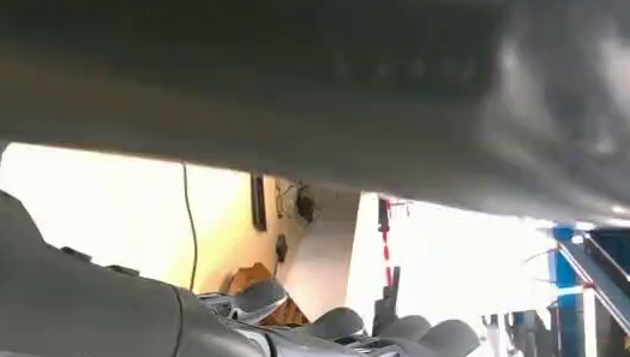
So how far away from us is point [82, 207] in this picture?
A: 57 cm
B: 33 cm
A: 57 cm
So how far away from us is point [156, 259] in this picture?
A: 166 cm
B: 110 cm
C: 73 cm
C: 73 cm
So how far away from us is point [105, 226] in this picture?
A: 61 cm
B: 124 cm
A: 61 cm
